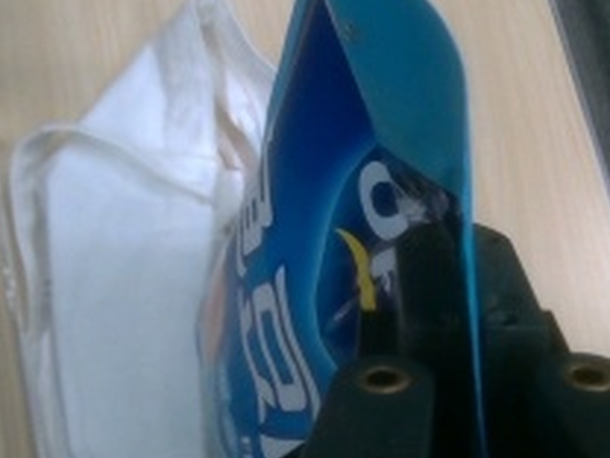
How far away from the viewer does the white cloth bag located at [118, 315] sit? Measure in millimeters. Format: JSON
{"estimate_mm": 315}
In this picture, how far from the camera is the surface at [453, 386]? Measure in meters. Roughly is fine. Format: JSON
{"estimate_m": 0.08}
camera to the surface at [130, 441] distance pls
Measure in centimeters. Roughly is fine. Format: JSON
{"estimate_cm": 30}
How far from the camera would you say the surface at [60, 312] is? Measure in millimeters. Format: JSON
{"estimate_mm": 317}
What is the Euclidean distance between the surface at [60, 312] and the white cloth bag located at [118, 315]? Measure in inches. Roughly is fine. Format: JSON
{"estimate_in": 1}
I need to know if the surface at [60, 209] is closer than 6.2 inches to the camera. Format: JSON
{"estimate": false}
